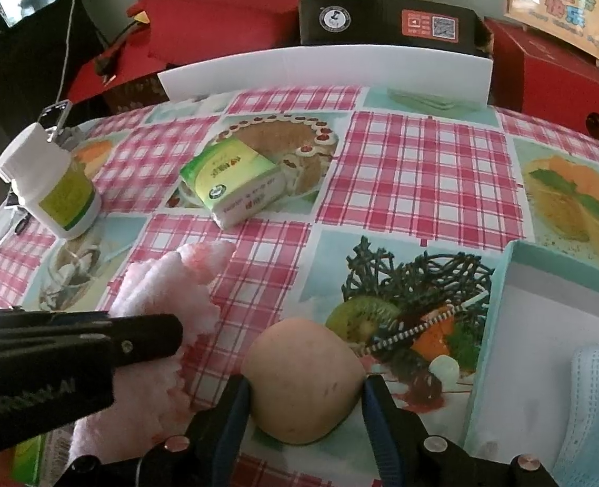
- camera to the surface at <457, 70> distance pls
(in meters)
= 0.258
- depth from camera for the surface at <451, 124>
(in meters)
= 0.218
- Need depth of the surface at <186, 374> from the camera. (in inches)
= 5.4
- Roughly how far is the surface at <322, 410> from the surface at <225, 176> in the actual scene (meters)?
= 0.138
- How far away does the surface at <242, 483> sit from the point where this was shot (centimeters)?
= 10.1
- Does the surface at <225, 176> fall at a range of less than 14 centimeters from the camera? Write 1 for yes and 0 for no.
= 0
